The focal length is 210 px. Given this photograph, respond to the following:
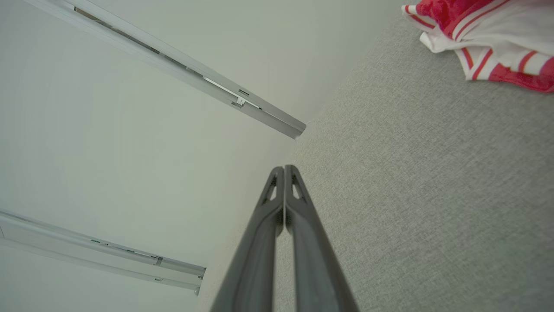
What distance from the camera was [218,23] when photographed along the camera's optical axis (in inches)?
23.20

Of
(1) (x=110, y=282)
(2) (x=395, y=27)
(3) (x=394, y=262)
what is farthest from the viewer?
(1) (x=110, y=282)

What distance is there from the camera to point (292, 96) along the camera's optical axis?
2.329 ft

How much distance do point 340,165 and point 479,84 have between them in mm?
147

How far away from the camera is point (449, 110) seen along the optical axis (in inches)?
6.71

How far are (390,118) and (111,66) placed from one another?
798mm

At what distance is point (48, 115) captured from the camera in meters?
0.721

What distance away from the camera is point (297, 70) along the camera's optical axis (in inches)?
26.16

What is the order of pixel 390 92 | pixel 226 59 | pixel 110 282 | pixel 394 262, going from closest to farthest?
pixel 394 262, pixel 390 92, pixel 226 59, pixel 110 282

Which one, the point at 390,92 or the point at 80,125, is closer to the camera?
the point at 390,92

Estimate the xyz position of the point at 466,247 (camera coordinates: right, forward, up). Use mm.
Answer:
(118, 127, -57)

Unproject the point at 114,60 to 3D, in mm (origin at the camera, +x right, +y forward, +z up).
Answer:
(-494, 637, 291)

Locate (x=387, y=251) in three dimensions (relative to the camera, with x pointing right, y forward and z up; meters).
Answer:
(0.089, 0.169, -0.077)

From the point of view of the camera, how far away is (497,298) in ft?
0.350

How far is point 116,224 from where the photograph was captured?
1036 mm

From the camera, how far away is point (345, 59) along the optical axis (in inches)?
25.54

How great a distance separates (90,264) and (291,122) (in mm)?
1212

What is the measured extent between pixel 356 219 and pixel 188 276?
132.4cm

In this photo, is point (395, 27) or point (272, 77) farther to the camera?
point (272, 77)

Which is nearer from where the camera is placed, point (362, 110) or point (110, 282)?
point (362, 110)

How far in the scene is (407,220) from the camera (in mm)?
165

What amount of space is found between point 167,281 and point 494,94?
1.443 m

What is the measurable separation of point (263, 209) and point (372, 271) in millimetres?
147
